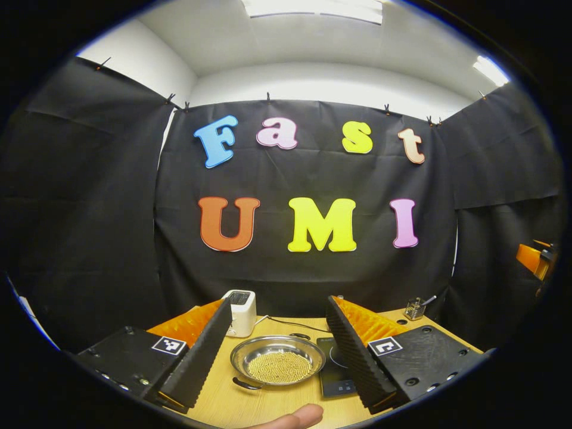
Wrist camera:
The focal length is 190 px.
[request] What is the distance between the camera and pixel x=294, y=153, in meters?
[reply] 0.955 meters
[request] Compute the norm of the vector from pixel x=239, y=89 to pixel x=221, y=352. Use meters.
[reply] 1.881 meters
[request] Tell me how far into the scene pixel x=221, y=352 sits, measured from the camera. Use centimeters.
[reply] 42.5 centimeters
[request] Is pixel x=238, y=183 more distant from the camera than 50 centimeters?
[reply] Yes
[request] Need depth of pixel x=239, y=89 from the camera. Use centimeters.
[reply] 123.5 centimeters
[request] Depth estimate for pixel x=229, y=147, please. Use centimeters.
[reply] 95.2 centimeters
